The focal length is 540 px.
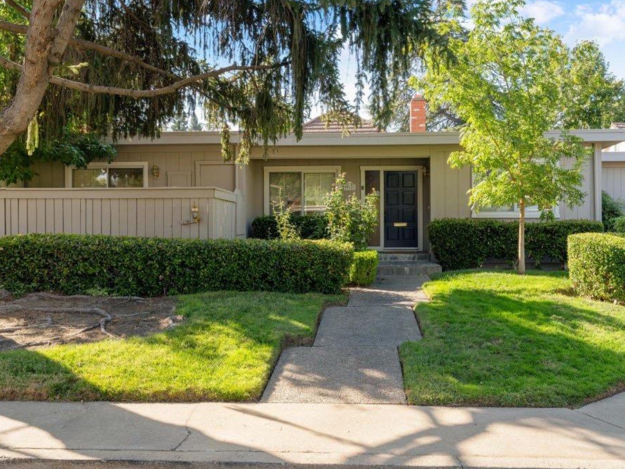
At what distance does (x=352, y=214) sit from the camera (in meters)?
10.9

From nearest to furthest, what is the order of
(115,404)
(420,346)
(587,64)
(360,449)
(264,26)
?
(360,449) < (115,404) < (420,346) < (264,26) < (587,64)

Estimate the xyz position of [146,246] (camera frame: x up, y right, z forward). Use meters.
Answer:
(-0.20, -2.71, 8.98)

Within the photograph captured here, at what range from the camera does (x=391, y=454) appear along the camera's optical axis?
12.5ft

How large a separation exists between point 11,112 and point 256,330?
174 inches

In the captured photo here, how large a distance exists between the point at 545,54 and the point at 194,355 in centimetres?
842

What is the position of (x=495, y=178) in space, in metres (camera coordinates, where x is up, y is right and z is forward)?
(1.08, 3.57, 10.29)

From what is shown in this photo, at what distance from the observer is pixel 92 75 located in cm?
939

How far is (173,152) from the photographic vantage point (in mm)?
14053

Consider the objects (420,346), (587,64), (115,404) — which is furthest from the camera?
(587,64)

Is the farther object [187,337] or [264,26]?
[264,26]

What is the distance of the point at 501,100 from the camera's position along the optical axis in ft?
32.9

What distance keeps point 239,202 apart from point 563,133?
284 inches

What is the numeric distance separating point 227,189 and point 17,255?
5719mm

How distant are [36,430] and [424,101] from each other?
13591 mm

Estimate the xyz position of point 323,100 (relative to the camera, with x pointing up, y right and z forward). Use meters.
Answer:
(2.23, 0.19, 8.99)

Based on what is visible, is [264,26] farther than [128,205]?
No

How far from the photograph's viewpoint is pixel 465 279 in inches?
402

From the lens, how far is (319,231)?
13004 mm

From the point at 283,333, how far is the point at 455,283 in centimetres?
460

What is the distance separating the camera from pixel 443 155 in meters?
13.3

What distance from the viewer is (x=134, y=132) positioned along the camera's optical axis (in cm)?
1063

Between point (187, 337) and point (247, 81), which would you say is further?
point (247, 81)
